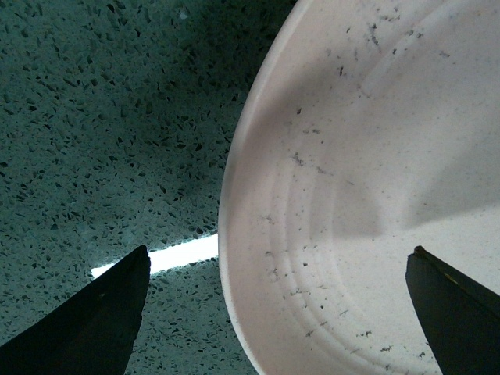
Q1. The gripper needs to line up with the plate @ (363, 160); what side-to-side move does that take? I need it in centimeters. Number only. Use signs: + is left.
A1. -3.1

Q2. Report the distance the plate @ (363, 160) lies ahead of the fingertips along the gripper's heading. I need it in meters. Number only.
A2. 0.023

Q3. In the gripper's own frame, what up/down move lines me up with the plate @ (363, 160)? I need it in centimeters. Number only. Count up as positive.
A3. 2.4

